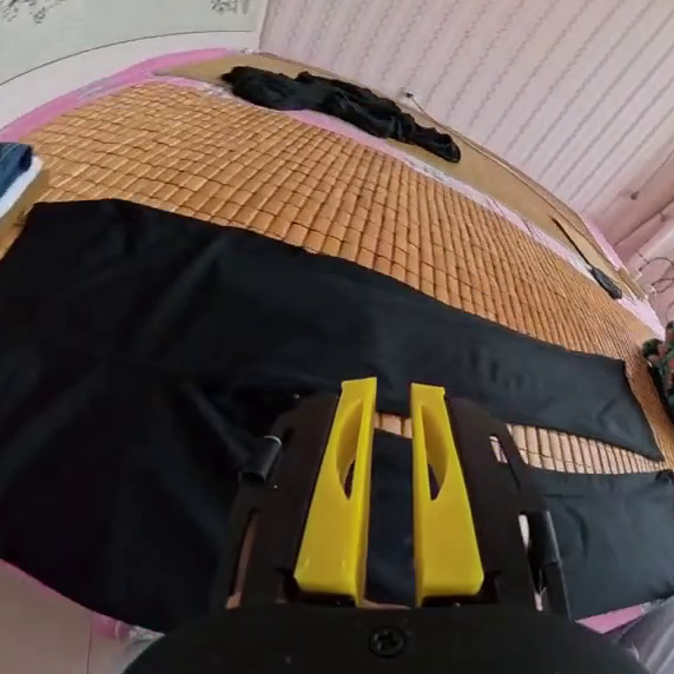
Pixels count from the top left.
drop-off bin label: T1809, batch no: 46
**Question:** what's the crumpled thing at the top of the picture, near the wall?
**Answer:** a bunched-up black garment

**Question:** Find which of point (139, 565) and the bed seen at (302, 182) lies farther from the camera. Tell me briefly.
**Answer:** Looks like the bed seen at (302, 182).

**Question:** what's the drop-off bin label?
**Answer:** The drop-off bin label is T1809.

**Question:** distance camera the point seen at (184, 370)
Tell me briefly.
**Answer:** The point seen at (184, 370) sits about 31.1 centimeters away.

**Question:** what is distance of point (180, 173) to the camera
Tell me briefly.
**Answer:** It's about 53.7 centimeters away.

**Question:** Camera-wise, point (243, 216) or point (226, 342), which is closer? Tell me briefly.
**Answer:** Point (226, 342).

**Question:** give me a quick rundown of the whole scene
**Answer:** A pair of black pants is laid out flat on a bed covered with a tan woven tile mat, with the gripper's yellow fingers over it. Another dark garment is crumpled near the far edge, and some folded fabric sits at the left. The wall behind is pink with a striped pattern.

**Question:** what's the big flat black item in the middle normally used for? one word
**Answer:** wearing

